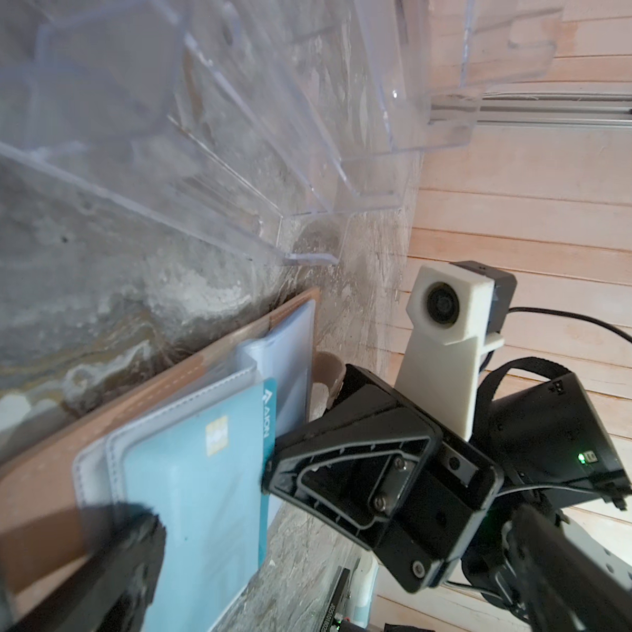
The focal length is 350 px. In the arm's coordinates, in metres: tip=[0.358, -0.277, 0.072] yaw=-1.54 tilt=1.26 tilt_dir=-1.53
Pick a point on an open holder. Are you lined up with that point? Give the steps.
Open holder: at (36, 493)
Spot straight below the gripper: (198, 481)
Error right in the picture ≈ -0.033 m
Error up in the picture ≈ 0.030 m (measured parallel to the ground, though from here the point appears below the landing spot)
Picture right, in the arm's axes = (cos(yaw), sin(yaw)) = (cos(-1.54), sin(-1.54)) = (0.031, -1.000)
Picture up, in the arm's axes = (-sin(yaw), cos(yaw)) = (1.000, 0.031)
Move = error right · picture right + error up · picture up = -0.033 · (0.031, -1.000) + 0.030 · (1.000, 0.031) = (0.029, 0.034) m
New position = tip + move = (0.358, -0.277) + (0.029, 0.034) = (0.387, -0.243) m
Distance to move = √(0.029² + 0.034²) = 0.045 m
Lined up (within 0.02 m)? 0.045 ≥ 0.02, so no
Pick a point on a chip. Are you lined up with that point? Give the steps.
Chip: at (217, 436)
Spot straight below the gripper: (198, 481)
Error right in the picture ≈ 0.010 m
Error up in the picture ≈ 0.008 m
Picture right, in the arm's axes = (cos(yaw), sin(yaw)) = (cos(-1.54), sin(-1.54)) = (0.031, -1.000)
Picture up, in the arm's axes = (-sin(yaw), cos(yaw)) = (1.000, 0.031)
Move = error right · picture right + error up · picture up = 0.010 · (0.031, -1.000) + 0.008 · (1.000, 0.031) = (0.008, -0.010) m
New position = tip + move = (0.358, -0.277) + (0.008, -0.010) = (0.366, -0.287) m
Distance to move = √(0.008² + (-0.010)²) = 0.013 m
Lined up (within 0.02 m)? 0.013 < 0.02, so yes
